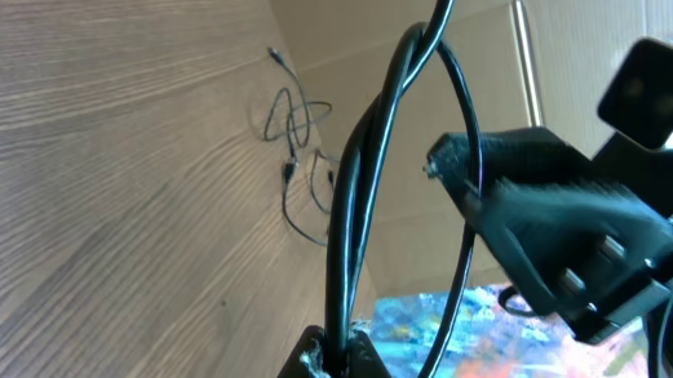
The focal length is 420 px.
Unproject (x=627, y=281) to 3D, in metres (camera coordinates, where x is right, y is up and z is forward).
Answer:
(0.127, -0.041, 0.180)

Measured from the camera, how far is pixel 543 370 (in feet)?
3.549

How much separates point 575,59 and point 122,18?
741 millimetres

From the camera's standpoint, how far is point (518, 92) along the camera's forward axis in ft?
2.662

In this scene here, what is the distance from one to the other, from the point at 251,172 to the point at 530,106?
55.6 cm

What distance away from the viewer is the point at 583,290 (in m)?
0.179

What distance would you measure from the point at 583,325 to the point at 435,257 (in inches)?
32.52

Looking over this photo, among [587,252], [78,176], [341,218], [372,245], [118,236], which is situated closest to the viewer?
[341,218]

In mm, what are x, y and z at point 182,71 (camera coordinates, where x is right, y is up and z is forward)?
(-193, 147, 531)

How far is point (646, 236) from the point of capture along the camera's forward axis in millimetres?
165

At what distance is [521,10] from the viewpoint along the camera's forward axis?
0.755m

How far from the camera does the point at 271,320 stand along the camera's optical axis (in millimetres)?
588

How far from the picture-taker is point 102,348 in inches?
13.55

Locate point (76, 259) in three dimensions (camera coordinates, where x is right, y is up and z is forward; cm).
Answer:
(-21.3, -5.8, 34.2)

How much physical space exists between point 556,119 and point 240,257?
25.76 inches

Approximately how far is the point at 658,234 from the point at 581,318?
52 mm

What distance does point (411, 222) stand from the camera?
0.979m

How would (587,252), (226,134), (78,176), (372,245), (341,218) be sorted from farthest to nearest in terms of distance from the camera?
(372,245) > (226,134) > (78,176) > (587,252) > (341,218)

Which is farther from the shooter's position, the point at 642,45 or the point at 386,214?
the point at 386,214

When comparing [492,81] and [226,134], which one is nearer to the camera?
[226,134]

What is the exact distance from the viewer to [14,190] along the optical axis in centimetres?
31.0

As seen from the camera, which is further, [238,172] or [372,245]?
[372,245]

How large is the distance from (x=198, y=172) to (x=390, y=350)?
877mm
